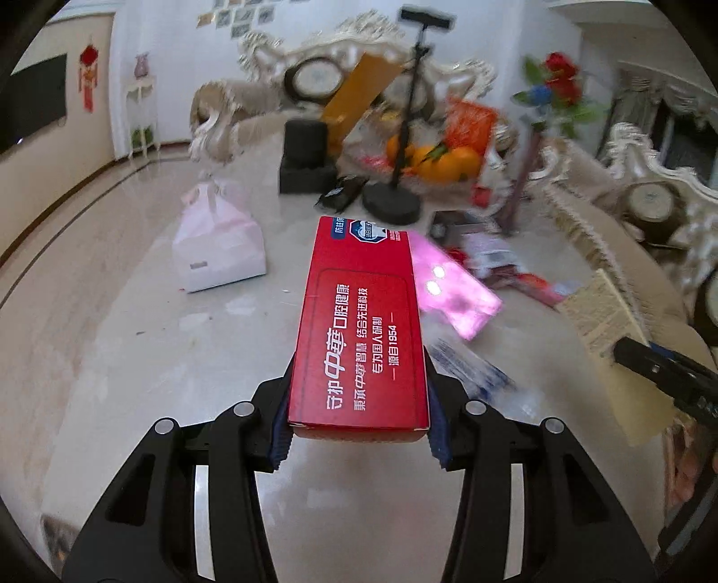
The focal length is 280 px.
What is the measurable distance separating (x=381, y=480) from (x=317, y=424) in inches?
4.31

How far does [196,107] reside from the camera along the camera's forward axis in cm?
100.6

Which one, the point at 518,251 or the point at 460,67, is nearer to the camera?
the point at 518,251

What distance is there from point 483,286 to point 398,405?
17.4 cm

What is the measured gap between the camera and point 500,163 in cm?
111.1

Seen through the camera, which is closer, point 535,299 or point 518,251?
point 535,299

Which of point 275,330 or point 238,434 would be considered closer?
point 238,434

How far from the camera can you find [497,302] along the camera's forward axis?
0.691ft

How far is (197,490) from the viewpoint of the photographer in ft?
0.386

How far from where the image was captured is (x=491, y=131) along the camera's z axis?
0.465 metres

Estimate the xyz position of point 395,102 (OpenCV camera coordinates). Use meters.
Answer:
(0.207, -1.080, 1.302)

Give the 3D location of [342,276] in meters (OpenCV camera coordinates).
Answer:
(-0.007, -0.006, 0.112)

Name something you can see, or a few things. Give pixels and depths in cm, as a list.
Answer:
- lifted red box (359, 332): 9.6 cm

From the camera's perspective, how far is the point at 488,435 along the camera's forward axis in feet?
0.203

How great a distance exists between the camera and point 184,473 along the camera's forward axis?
5.4 centimetres

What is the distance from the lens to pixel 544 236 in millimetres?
467

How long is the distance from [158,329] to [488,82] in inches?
78.34

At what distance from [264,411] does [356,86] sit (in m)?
0.629
